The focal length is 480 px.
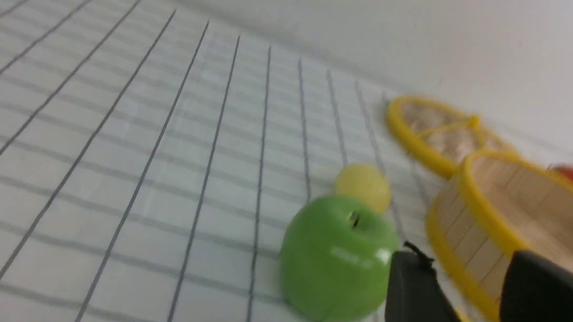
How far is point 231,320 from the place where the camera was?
300mm

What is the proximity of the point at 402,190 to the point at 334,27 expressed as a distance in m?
0.30

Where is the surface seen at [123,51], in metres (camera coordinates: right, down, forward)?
(-0.183, -0.122, 0.535)

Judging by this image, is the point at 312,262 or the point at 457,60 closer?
the point at 312,262

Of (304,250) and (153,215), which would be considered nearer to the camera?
(304,250)

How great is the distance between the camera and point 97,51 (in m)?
0.51

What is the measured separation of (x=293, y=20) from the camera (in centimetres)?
71.4

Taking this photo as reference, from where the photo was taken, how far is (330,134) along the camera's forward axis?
1.898 ft

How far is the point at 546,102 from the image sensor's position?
77.9 centimetres

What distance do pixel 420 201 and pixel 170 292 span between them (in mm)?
323

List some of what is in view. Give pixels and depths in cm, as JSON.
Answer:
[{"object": "steamer basket", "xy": [460, 233], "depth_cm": 42.8}]

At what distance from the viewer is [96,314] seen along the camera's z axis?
10.46 inches

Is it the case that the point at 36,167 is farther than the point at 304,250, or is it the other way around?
the point at 36,167

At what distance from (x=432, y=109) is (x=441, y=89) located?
0.09m

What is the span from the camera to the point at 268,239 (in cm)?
37.7

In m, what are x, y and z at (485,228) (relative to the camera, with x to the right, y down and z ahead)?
(0.166, 0.057, 0.402)

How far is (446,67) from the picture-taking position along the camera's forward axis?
747mm

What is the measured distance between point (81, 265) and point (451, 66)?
2.069 feet
